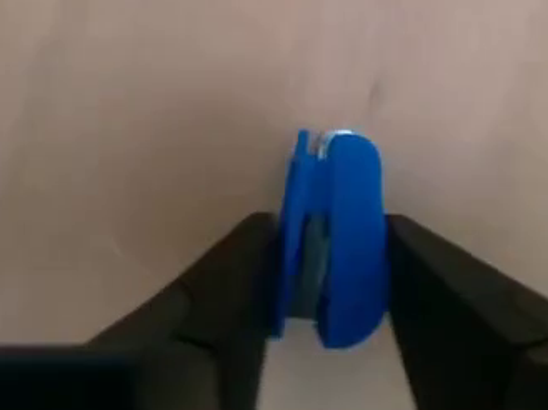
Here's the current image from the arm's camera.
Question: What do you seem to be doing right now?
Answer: I seem to be gripping or about to pick up a small object between my fingers.

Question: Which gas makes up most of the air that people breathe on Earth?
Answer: Nitrogen

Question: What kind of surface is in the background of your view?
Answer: It is a plain, light brown surface that looks like a wooden tabletop.

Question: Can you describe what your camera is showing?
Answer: A small blue object that looks like a mini stapler sits between two dark gripper fingers, over a plain light brown surface.

